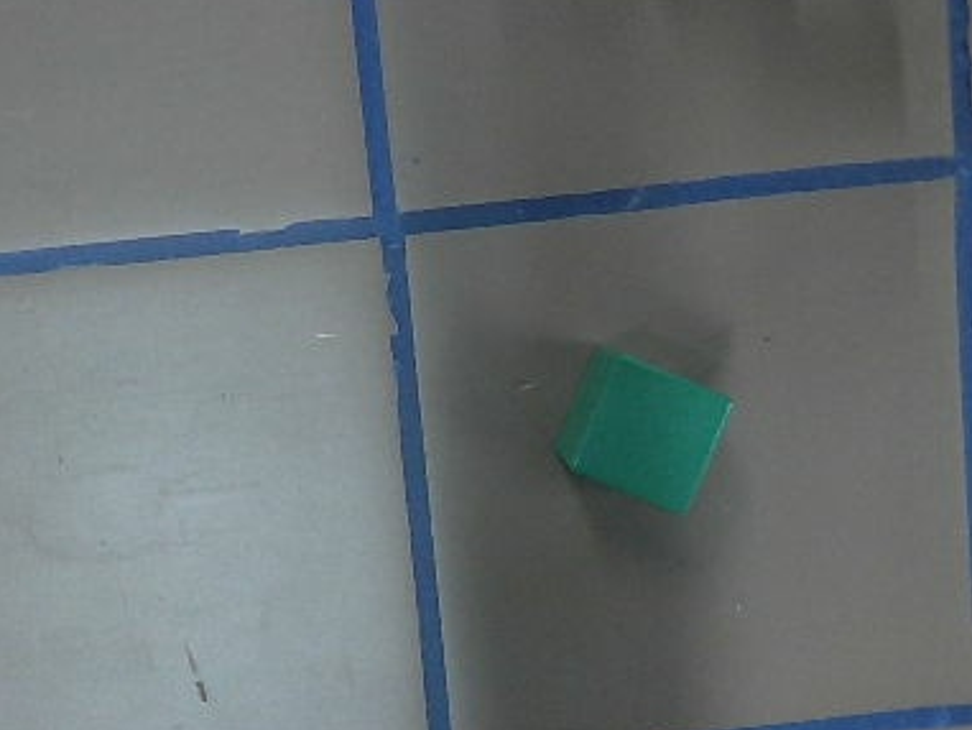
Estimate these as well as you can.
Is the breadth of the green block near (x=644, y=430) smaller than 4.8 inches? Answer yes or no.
Yes

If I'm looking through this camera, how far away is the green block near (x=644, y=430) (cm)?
45.2 centimeters

